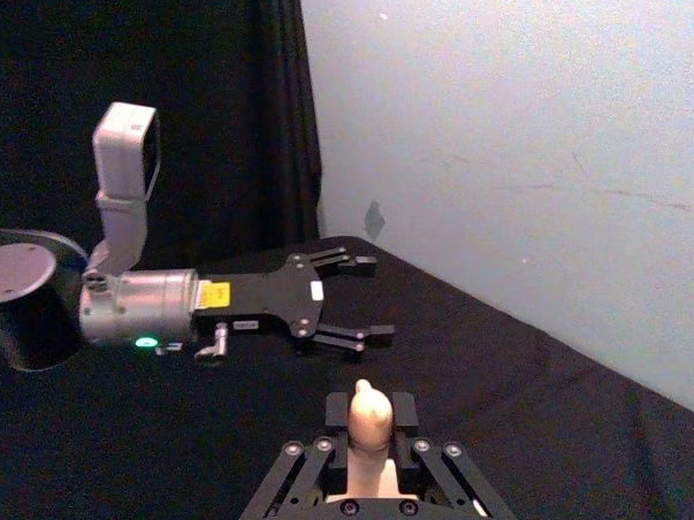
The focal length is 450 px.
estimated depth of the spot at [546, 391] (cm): 43
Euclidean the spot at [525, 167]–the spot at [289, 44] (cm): 57
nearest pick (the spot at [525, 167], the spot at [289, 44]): spot at [525, 167]
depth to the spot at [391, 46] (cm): 66
